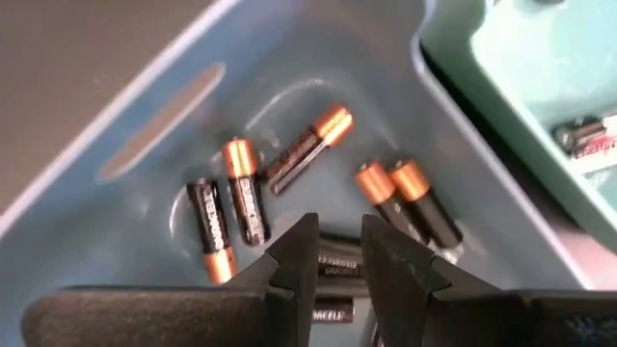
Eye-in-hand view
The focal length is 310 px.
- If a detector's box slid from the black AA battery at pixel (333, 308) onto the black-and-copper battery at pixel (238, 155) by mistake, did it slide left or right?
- left
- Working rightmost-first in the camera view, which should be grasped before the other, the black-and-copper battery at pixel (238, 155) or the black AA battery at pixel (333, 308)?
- the black AA battery
